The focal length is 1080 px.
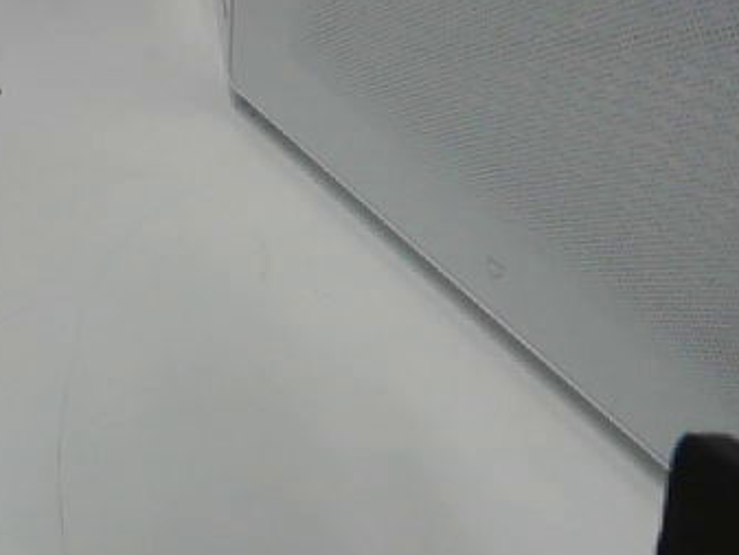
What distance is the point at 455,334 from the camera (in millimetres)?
459

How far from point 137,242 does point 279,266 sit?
65 millimetres

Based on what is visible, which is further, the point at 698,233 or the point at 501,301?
the point at 501,301

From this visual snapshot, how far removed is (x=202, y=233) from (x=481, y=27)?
6.35 inches

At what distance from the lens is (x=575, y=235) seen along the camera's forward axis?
0.398 meters

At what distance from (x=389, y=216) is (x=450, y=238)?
3.8cm

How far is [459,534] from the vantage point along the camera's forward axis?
394mm

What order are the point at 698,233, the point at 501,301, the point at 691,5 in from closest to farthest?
the point at 691,5 < the point at 698,233 < the point at 501,301

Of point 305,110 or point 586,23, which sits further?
point 305,110

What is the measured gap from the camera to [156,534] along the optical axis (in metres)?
0.379

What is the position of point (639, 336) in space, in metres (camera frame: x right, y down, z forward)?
(0.094, 0.021, 0.395)

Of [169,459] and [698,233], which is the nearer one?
[698,233]

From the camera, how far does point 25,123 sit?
1.723 ft

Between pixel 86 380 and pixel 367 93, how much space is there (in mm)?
166

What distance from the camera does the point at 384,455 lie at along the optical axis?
414mm

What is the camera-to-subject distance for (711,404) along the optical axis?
38.1cm

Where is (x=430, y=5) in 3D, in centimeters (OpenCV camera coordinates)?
(2.2, -9.9, 40.8)

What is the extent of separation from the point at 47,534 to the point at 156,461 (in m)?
0.049

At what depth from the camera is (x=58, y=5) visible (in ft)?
1.953

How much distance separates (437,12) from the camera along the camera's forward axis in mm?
407

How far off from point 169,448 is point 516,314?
0.492ft

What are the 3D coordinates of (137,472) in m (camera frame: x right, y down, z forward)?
(-0.087, 0.073, 0.396)

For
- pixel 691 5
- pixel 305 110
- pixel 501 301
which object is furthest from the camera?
pixel 305 110
